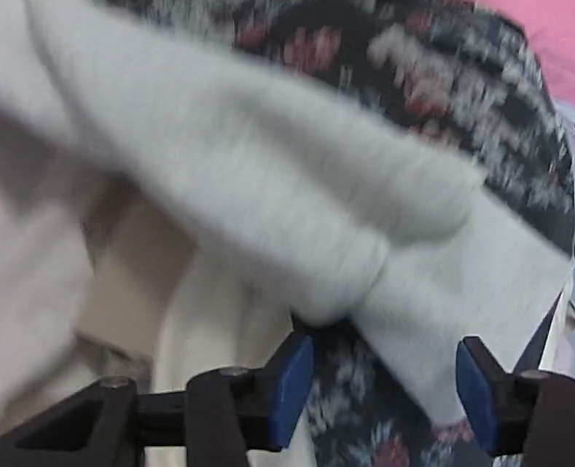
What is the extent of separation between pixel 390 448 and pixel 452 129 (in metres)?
0.140

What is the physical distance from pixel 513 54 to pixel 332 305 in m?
0.231

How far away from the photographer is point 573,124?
72.9 cm

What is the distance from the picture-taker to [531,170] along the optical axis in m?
0.245

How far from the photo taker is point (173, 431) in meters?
0.090

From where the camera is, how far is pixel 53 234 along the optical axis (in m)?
0.281

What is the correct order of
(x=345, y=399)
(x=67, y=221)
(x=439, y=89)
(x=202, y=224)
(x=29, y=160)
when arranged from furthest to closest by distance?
(x=29, y=160)
(x=67, y=221)
(x=439, y=89)
(x=202, y=224)
(x=345, y=399)

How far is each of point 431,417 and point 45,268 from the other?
0.671 ft

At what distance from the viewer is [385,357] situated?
187 mm

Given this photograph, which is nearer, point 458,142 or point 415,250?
point 415,250

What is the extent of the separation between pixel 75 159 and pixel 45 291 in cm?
9.5

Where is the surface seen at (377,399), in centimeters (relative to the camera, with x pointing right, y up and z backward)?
(3.1, -5.9, -18.6)

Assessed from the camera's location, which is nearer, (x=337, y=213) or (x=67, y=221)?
(x=337, y=213)

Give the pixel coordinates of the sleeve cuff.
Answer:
(412,310)

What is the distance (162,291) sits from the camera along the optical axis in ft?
0.793

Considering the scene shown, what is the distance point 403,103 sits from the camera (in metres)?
0.238

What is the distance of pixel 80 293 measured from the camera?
264 mm

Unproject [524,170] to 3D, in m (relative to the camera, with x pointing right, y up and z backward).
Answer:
(0.112, 0.030, -0.242)
